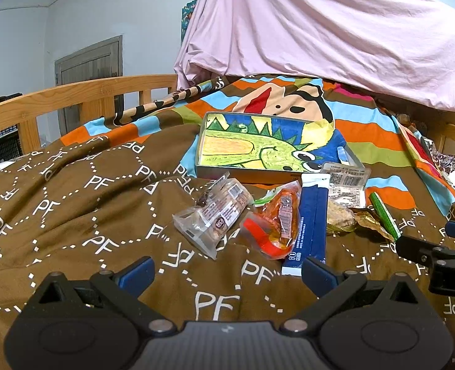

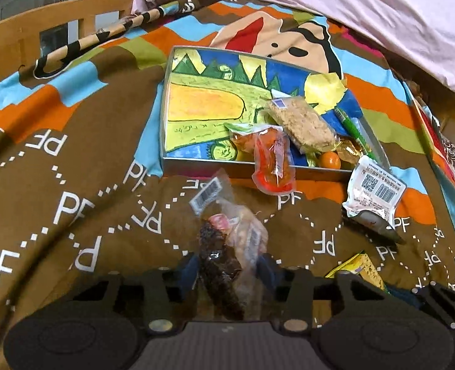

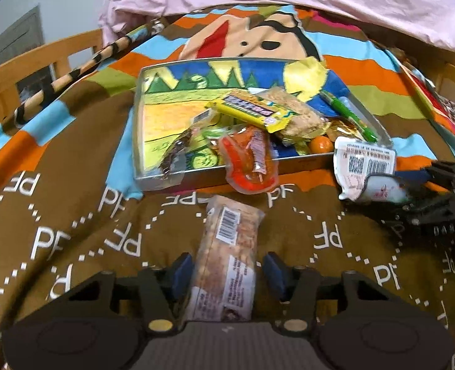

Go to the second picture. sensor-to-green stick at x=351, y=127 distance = 364 mm
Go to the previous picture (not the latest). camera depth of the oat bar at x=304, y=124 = 299 mm
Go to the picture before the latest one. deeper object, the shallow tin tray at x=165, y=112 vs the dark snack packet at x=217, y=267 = the shallow tin tray
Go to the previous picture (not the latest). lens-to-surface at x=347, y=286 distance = 77 mm
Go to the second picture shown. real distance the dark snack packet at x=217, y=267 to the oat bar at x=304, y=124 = 245 mm
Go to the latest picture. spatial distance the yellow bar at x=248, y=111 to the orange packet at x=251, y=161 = 75 mm
